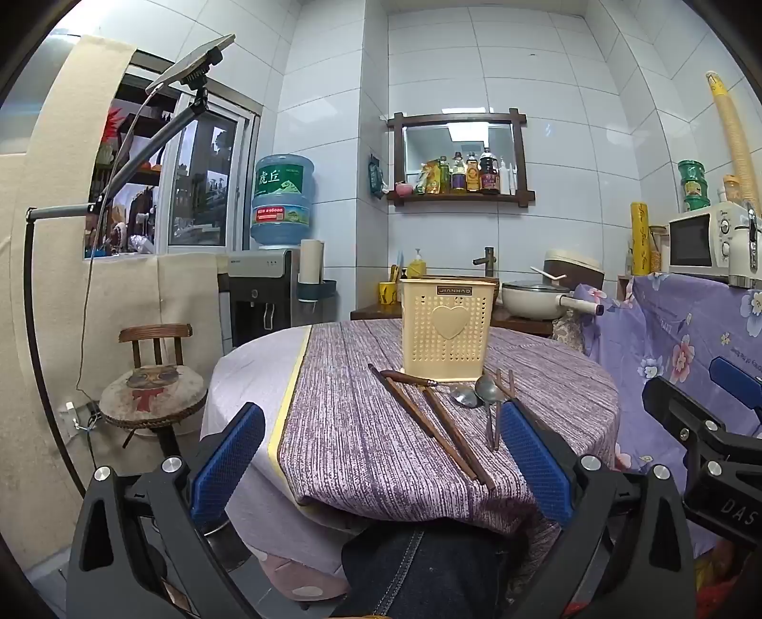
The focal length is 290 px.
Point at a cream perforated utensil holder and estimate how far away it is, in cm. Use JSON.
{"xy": [446, 328], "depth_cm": 42.7}
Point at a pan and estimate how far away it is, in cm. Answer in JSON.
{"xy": [538, 297], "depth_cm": 92.7}
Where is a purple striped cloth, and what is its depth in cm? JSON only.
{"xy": [381, 457], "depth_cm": 25.4}
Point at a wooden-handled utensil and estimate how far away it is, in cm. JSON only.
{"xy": [407, 378], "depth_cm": 43.0}
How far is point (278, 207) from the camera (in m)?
1.04
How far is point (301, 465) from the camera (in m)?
0.23
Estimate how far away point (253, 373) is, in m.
0.45
